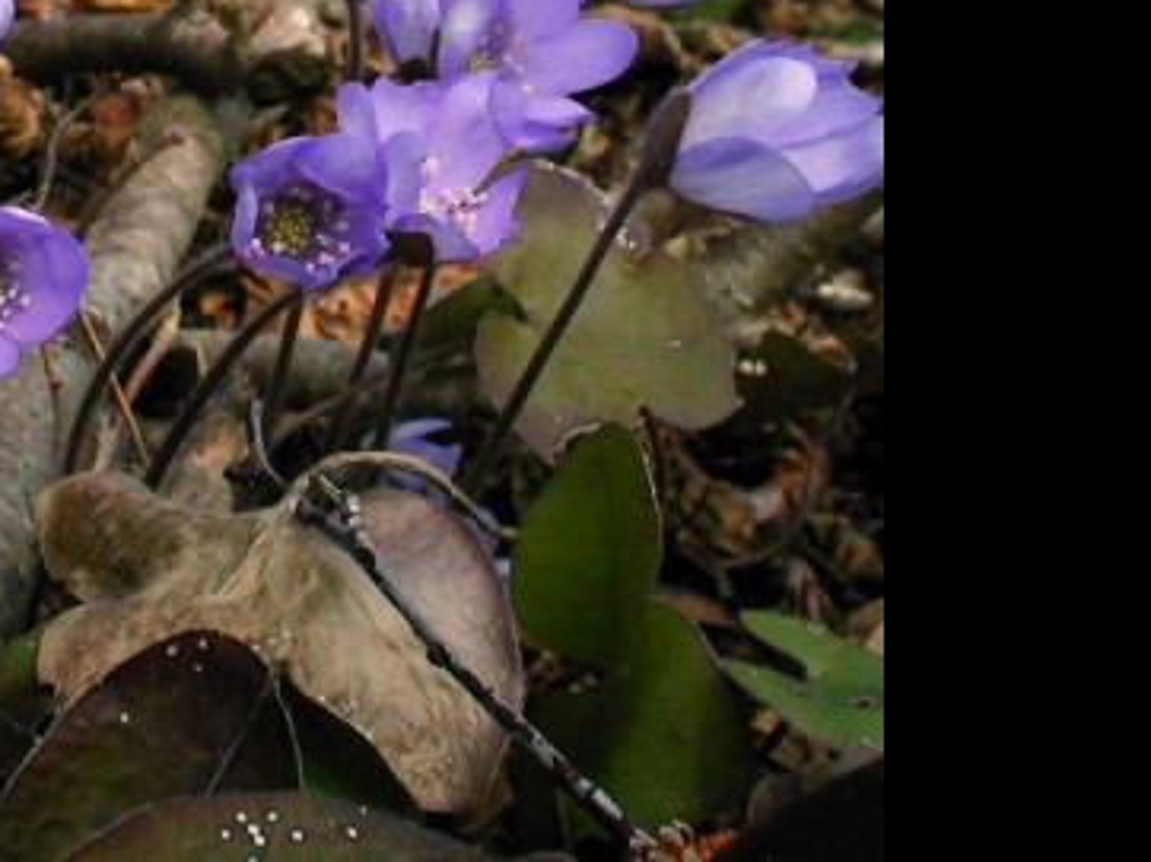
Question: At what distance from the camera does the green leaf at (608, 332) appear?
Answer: Estimated at 41.9 centimetres.

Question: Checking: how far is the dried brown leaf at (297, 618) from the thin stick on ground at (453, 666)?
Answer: 2.5 centimetres

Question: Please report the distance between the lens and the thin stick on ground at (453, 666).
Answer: That's 31.0 centimetres.

